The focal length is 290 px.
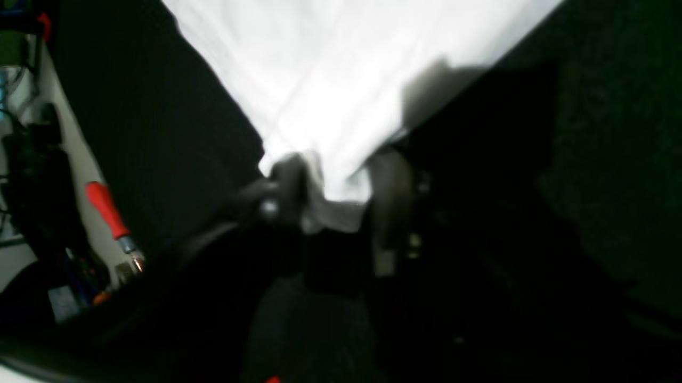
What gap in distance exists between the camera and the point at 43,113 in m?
0.433

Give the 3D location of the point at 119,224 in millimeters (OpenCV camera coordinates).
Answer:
(-261, 35, 330)

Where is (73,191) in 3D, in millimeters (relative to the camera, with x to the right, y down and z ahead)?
(-422, -5, 441)

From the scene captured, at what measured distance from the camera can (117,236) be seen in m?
0.331

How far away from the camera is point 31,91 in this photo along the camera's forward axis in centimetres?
45.3

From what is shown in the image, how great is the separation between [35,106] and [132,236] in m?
0.347

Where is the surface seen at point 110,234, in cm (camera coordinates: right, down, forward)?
(-30.4, 5.1, 37.0)

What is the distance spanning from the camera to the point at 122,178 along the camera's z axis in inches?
11.37

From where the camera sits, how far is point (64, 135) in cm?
41.4

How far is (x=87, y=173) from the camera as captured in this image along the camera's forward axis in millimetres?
383

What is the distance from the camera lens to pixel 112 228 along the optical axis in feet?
1.097

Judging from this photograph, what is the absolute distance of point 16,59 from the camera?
0.460 meters

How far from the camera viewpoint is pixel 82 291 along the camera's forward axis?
473 millimetres
